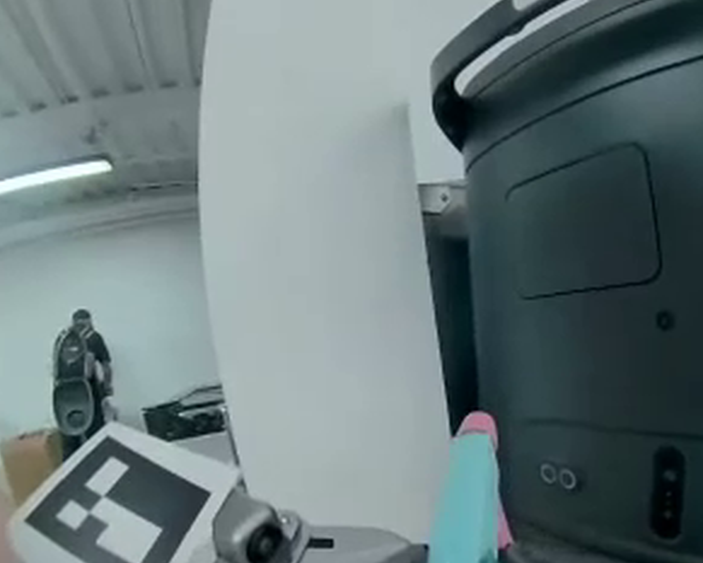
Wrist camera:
Prompt: I'm trying to figure out if the spot at pixel (320, 387) or the spot at pixel (380, 44) is closer to the camera. Which?
Response: The spot at pixel (320, 387).

Prompt: So how far away from us is the spot at pixel (527, 530) in this picture, in mm?
Response: 323 millimetres.

Prompt: Need depth of the spot at pixel (682, 177) from the camera. In mm, please.
Response: 212 millimetres.

Prompt: Range to the spot at pixel (199, 356), in mm?
Response: 3752 millimetres.

Prompt: Please report the distance between the lens and the spot at pixel (199, 334). In mm, please.
Response: 3785 millimetres.

Prompt: Along the viewing direction, how far away is the spot at pixel (653, 167), in mm?
Response: 233 millimetres.

Prompt: What is the Euclidean distance between the spot at pixel (199, 356) and the spot at pixel (527, 530), in mm?
Response: 3878 millimetres.

Prompt: how far between the spot at pixel (320, 387) and the spot at pixel (380, 44)
In mm, please.
Response: 436 millimetres.

